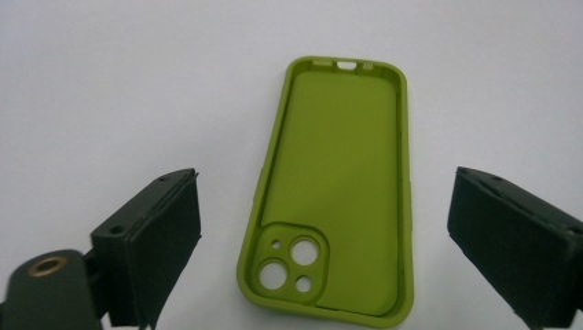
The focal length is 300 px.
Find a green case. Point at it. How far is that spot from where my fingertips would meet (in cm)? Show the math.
Where the fingertips would meet: pixel (319, 182), depth ≈ 11.2 cm
Green case: pixel (333, 201), depth ≈ 15.8 cm
Ahead = object depth - fingertip depth = 15.8 - 11.2 = 4.6 cm
Right of the fingertips ≈ 1.2 cm
Down from the fingertips ≈ 1.3 cm
Distance = √(ahead² + right² + down²) = √(4.6² + 1.2² + 1.3²) = 4.9 cm
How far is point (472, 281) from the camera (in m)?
0.137
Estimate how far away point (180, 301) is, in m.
0.135
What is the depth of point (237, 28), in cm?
23.5
